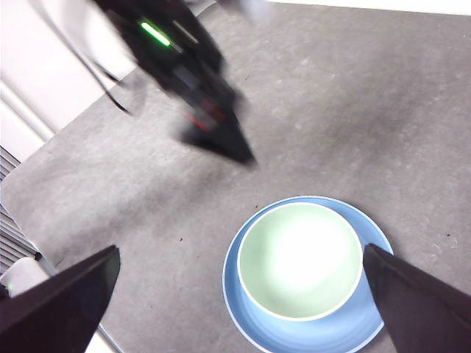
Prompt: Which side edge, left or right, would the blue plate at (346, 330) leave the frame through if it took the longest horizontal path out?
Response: left

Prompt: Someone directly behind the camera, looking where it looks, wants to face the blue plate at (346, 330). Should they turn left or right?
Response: right

